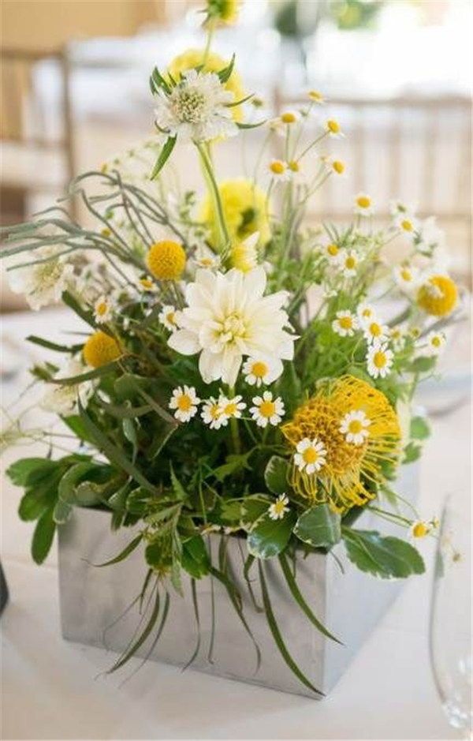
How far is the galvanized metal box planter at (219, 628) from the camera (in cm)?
100.4
